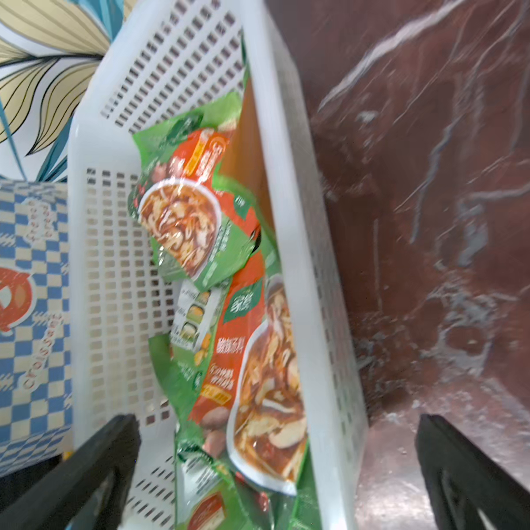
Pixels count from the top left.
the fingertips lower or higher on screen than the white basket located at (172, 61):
Lower.
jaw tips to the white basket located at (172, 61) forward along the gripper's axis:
0.233m.
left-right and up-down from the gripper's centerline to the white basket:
0.090m left, then 0.116m up.
